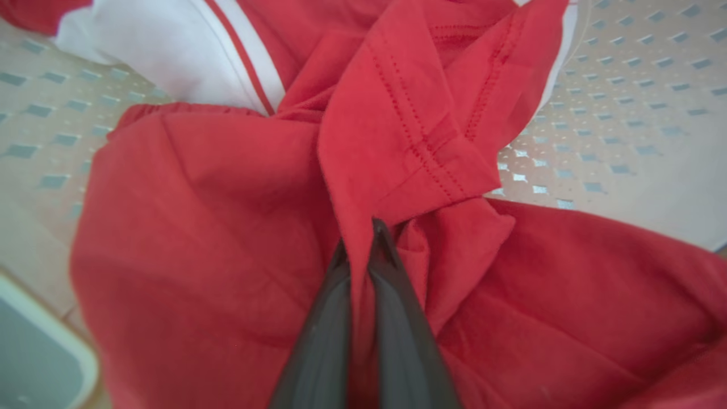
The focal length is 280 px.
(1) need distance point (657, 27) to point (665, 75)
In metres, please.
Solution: Approximately 0.039 m.
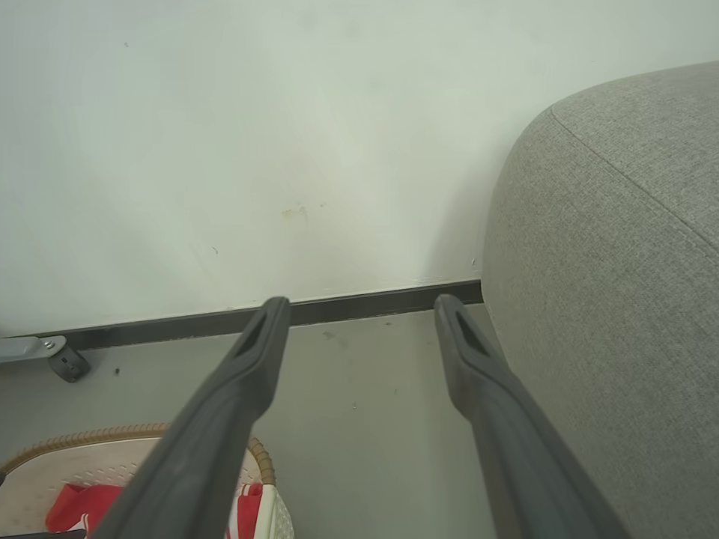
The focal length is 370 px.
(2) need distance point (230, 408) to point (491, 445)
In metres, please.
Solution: Approximately 0.053 m.
